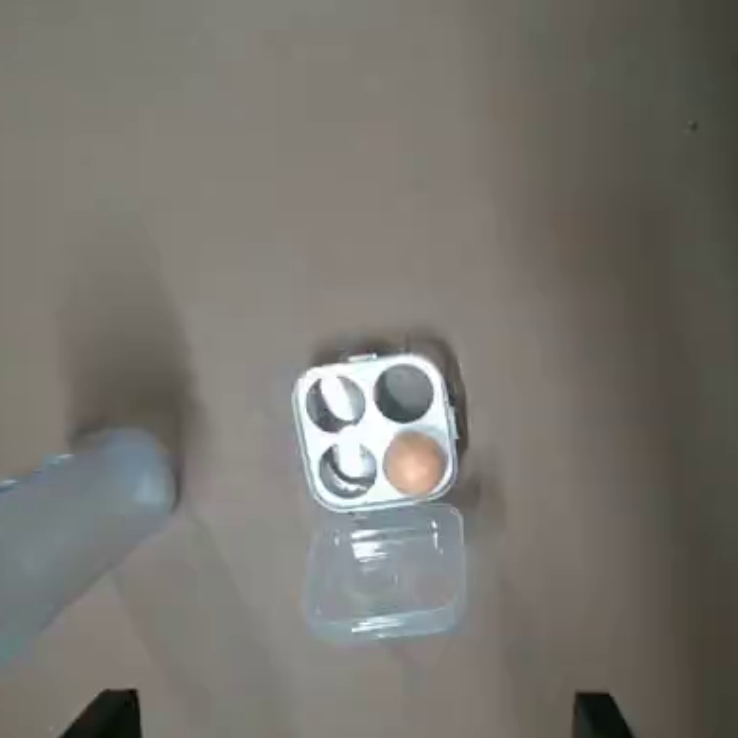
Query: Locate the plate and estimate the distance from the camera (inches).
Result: plate not found
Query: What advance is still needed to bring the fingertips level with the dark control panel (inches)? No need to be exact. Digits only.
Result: not in frame
